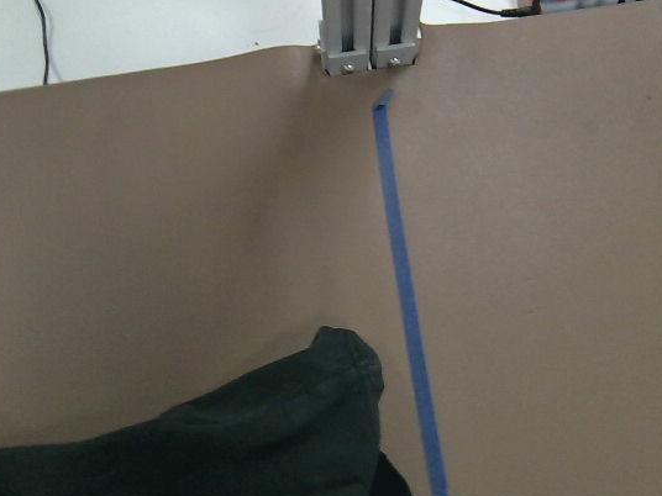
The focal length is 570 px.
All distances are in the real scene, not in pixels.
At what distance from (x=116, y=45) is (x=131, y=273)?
293 mm

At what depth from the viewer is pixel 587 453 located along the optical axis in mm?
331

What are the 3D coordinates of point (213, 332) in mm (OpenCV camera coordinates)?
(-75, 54, 363)

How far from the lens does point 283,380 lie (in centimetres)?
34.7

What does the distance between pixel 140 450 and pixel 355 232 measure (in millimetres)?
189

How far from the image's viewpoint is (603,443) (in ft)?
1.091

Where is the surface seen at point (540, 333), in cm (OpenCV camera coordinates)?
(12.8, 5.3, 35.2)

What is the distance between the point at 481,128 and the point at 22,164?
32.5 centimetres

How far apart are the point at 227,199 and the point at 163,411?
14.4cm

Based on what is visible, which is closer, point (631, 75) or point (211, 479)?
point (211, 479)

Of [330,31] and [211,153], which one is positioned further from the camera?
[211,153]

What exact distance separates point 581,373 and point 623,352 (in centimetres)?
2.9

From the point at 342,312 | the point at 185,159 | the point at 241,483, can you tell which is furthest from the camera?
the point at 185,159

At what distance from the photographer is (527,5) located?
1.767 ft

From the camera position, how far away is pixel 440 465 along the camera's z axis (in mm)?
332

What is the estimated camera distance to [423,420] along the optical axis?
0.340 m

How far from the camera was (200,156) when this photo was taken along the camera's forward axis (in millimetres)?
401

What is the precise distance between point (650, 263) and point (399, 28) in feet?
0.720

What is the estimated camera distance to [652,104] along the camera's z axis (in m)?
0.396

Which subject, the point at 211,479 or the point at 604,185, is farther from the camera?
the point at 604,185

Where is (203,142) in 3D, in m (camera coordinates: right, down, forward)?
(-0.091, -0.075, 0.404)

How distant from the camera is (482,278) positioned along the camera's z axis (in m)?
0.365

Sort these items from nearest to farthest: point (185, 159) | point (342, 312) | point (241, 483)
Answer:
point (241, 483)
point (342, 312)
point (185, 159)
